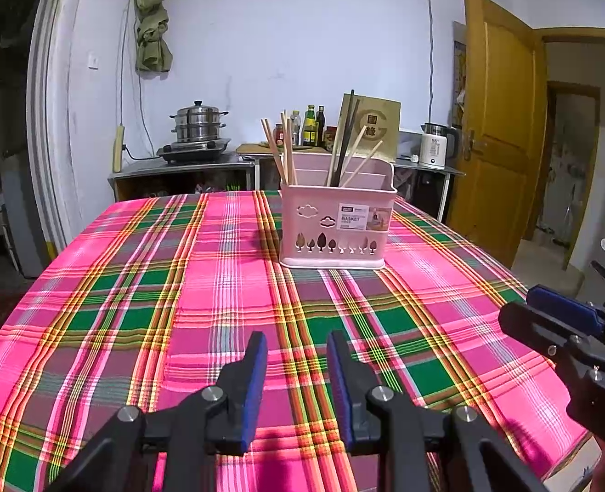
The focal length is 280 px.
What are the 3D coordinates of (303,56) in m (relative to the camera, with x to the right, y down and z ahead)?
(0.015, -1.127, 1.404)

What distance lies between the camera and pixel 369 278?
35.0 cm

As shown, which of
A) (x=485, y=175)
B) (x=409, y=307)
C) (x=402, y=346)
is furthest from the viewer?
(x=485, y=175)

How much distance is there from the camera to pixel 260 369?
3.82 inches

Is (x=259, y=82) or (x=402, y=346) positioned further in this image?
(x=259, y=82)

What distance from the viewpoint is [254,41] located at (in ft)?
4.38

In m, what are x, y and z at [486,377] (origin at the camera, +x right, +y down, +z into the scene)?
(0.173, 0.118, 0.201)

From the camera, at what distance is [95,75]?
0.83 meters

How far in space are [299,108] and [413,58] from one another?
84.1cm

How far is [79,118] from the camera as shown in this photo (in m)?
0.80

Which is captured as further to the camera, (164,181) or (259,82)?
(259,82)

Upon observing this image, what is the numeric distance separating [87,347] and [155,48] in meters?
1.70

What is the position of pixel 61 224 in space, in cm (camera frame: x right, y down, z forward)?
(-101.2, -11.6, 86.8)

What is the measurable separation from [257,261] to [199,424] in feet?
1.06

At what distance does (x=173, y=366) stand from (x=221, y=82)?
1.66m

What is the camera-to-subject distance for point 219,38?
1.29m

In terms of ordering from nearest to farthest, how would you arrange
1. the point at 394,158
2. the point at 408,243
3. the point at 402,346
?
the point at 402,346 < the point at 408,243 < the point at 394,158

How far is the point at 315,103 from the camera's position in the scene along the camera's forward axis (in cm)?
153.7

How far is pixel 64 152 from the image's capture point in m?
0.78

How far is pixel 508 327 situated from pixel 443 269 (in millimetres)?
286

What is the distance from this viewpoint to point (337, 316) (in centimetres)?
28.2

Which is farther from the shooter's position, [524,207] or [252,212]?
[524,207]

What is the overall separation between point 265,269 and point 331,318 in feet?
0.39
